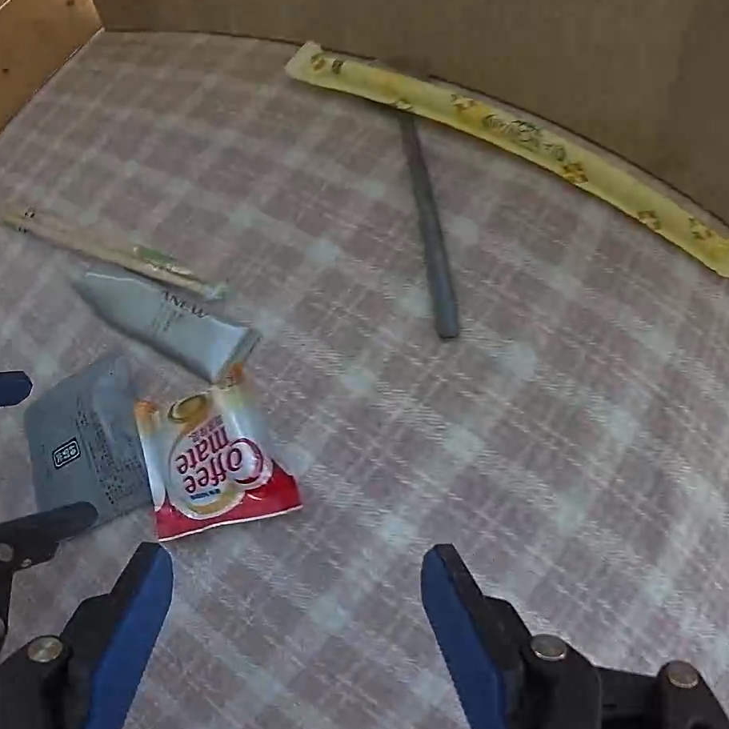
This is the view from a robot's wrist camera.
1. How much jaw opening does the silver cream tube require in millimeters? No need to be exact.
26 mm
